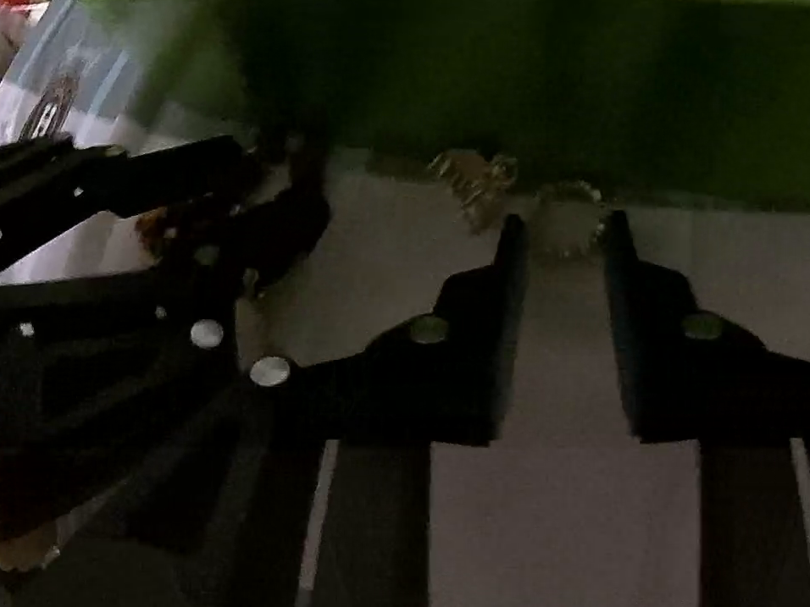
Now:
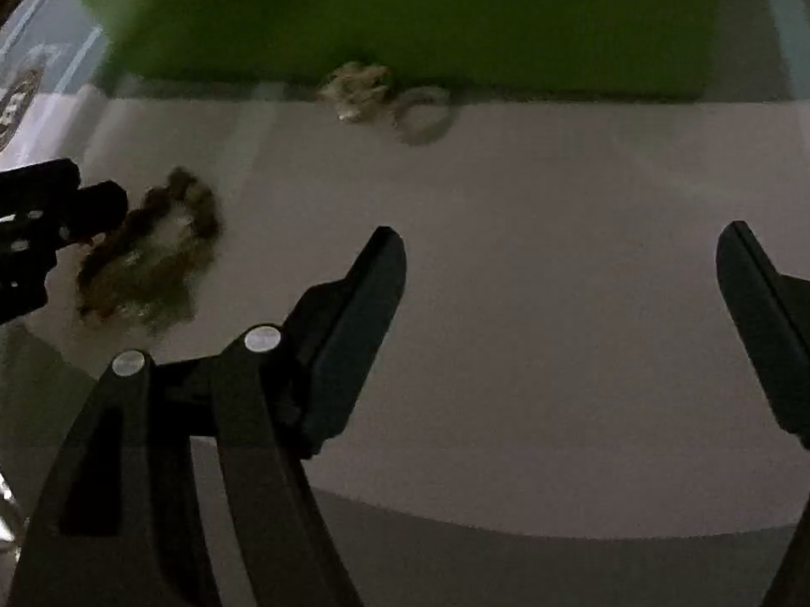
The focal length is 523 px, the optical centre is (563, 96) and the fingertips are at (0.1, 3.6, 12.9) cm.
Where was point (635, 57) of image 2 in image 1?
out of view
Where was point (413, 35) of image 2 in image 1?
[552, 116]
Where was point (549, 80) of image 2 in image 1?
[736, 189]
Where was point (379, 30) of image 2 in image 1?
[503, 104]
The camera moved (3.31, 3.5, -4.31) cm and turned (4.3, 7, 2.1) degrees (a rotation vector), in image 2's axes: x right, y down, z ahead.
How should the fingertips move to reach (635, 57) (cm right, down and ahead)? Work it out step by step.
Match in image 1: out of view, so can't triangulate
Depth by eye ≈ 15.1 cm
Right of the camera = (x - centre x) · depth / focal length = (635 - 563) · 15.1 / 523 = 2.1 cm
Down from the camera = (y - centre y) · depth / focal length = (57 - 96) · 15.1 / 523 = -1.1 cm
Offset = (right, down, depth) - fingertips = (2.1, -1.1, 15.1) - (0.1, 3.6, 12.9) = (2.0, -4.7, 2.2) cm
Between the fingers? no
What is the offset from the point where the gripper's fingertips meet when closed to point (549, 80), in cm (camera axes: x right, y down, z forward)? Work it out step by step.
Match in image 1: (736, 189)
Lens distortion: small
Without the rotation = (736, 189) rotated by (-4.3, -7, -2.1) degrees = (674, 221)
Shift in y = 221 - 80 = 141 px
Pixels from centre = 221 - 96 = 125 px
Depth = (focal length · move down - pixels from centre · move ahead) / shift = (523 · 3.5 - 125 · (-4.31)) / 141 = (1830.5 - (-538.75)) / 141 = 2369.25 / 141 = 16.8 cm
Right of the camera = (x - centre x) · depth / focal length = (549 - 563) · 16.8 / 523 = -0.4 cm
Down from the camera = (y - centre y) · depth / focal length = (80 - 96) · 16.8 / 523 = -0.5 cm
Offset = (right, down, depth) - fingertips = (-0.4, -0.5, 16.8) - (0.1, 3.6, 12.9) = (-0.5, -4.1, 3.9) cm
Between the fingers? no
